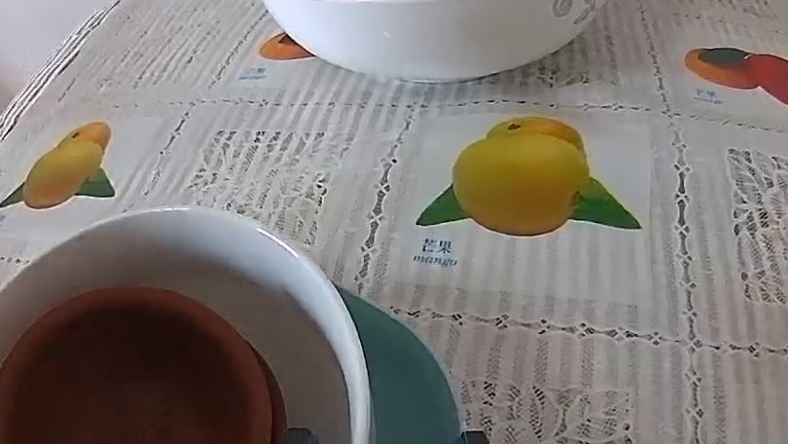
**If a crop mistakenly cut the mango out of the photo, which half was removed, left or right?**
right

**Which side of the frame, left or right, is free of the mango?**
left

